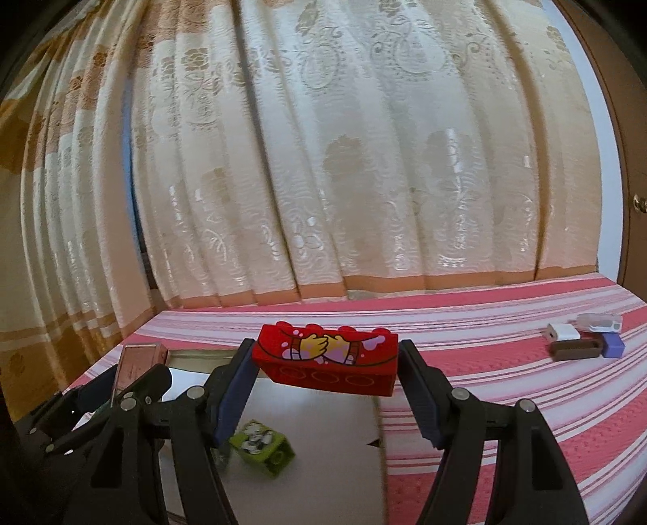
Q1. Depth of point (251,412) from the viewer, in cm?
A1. 22.1

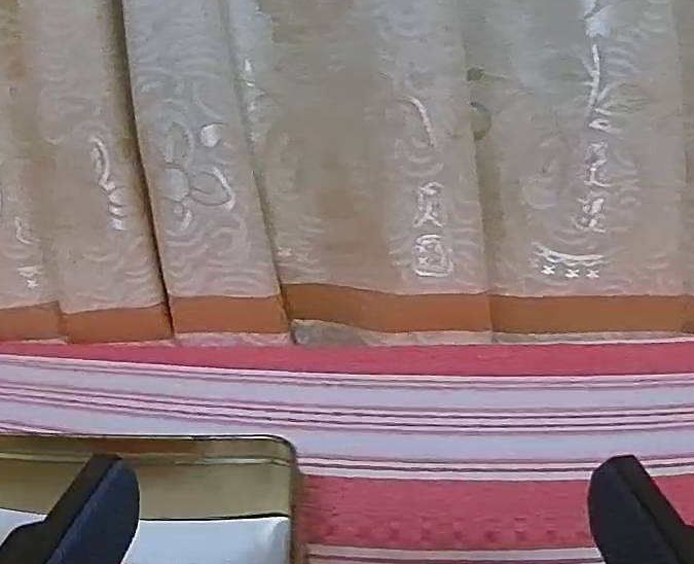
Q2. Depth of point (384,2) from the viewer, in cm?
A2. 38.3

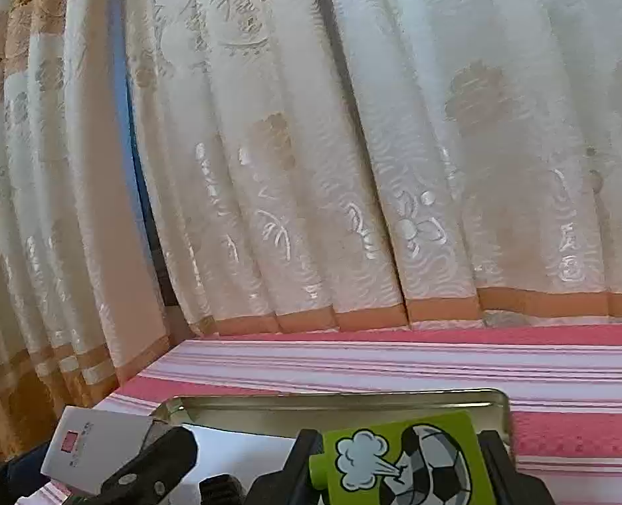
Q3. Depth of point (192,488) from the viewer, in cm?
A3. 26.5

